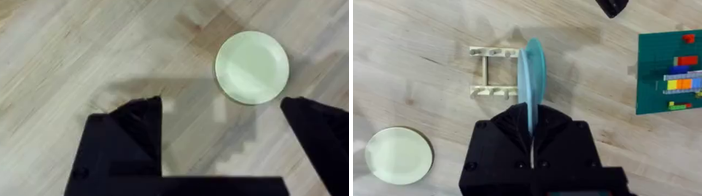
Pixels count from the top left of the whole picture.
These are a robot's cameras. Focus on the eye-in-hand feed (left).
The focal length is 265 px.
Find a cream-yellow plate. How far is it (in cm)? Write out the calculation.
Position in the image: (251, 68)
Endpoints: (213, 67), (289, 67)
Span in the image = 289 - 213 = 76 px
Real span: about 11.7 cm
Depth = focal length * real span / span in the image = 265 * 11.7 / 76 = 40.8 cm
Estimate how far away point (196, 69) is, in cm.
41.8
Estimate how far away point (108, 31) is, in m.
0.421
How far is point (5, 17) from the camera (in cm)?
42.2
